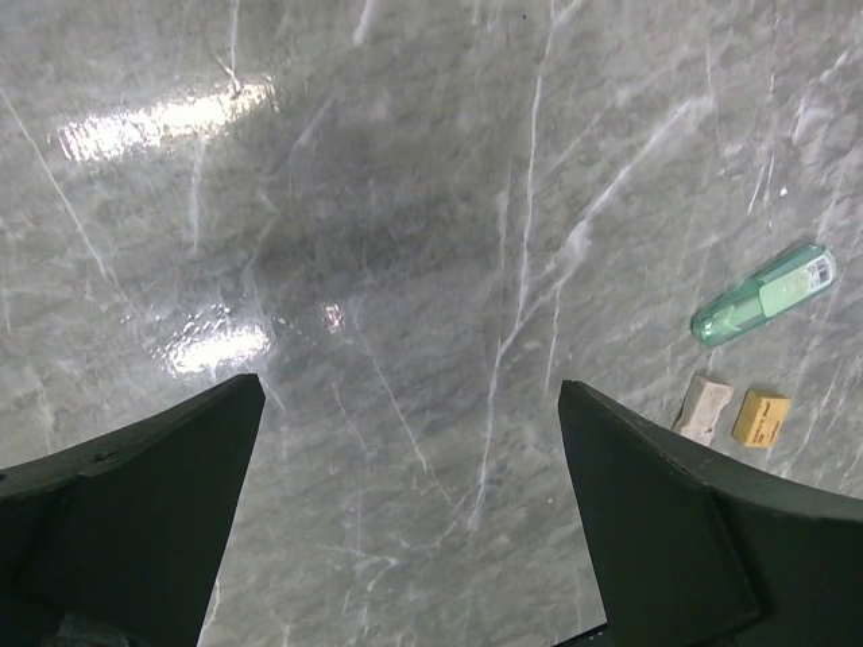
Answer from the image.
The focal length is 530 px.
For the tan-yellow squarish eraser block located at (x=759, y=421), is its width over 0.05 m?
Answer:
No
